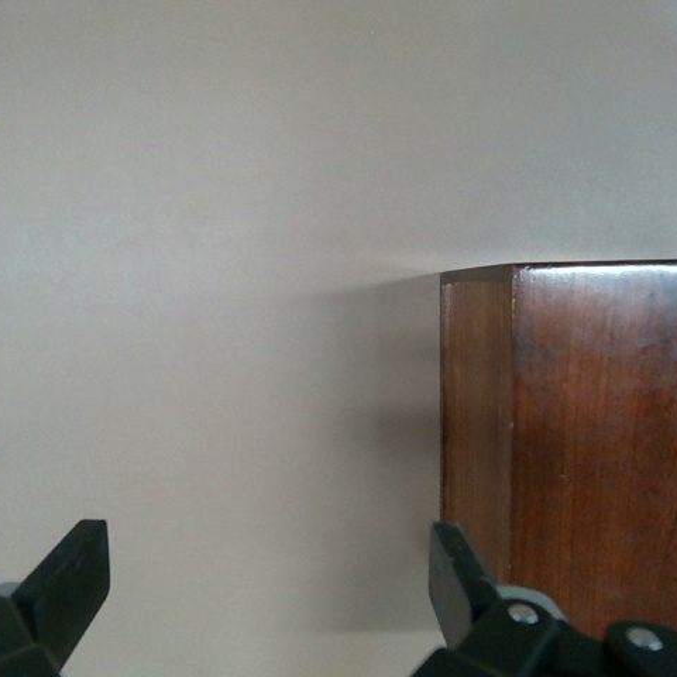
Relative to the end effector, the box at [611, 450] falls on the right.
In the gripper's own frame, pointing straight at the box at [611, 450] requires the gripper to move down.
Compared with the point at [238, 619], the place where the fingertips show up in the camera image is higher.
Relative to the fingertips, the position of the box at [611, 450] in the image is higher.
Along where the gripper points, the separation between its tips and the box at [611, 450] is 222 mm.
